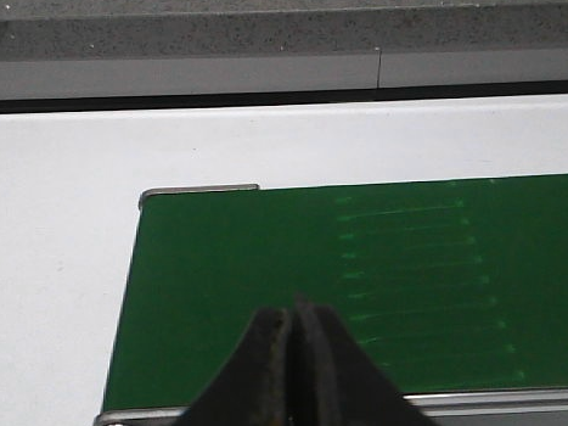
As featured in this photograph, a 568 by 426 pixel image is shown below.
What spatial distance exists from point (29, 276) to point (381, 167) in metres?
0.290

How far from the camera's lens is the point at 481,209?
37.5cm

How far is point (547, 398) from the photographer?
0.293 metres

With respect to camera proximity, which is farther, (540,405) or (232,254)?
(232,254)

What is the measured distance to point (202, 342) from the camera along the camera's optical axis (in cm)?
31.8

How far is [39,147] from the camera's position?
1.787ft

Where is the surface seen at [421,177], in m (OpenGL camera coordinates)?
(0.115, 0.030, -0.496)

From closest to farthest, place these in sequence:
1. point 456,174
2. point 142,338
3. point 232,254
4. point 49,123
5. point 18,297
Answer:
point 142,338, point 232,254, point 18,297, point 456,174, point 49,123

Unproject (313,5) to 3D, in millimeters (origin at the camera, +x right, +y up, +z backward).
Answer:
(25, 177, -510)

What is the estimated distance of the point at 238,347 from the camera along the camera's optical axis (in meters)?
0.099

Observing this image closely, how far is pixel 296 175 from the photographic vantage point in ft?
1.657

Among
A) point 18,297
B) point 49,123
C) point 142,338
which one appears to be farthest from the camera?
point 49,123

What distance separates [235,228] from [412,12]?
0.858 ft

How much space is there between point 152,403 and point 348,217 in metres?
0.161

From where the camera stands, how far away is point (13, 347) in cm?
39.9

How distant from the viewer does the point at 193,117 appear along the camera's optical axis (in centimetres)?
56.8

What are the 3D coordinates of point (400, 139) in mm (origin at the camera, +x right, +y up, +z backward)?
(104, 66, -531)

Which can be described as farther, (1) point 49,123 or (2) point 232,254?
(1) point 49,123

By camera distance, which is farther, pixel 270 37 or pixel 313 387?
pixel 270 37

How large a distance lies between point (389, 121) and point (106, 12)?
0.877 feet

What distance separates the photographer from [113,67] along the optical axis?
0.554 metres

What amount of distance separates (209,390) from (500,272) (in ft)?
0.950

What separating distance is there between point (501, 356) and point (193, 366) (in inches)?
6.18
